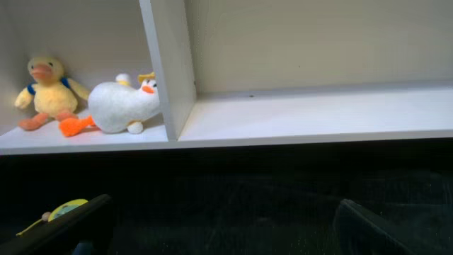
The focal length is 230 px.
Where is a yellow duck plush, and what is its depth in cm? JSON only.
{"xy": [46, 92], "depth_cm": 40.3}
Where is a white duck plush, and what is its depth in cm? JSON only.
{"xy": [124, 106], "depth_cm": 32.7}
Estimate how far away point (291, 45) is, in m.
0.427
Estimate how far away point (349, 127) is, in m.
0.315
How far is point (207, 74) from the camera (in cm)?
45.7
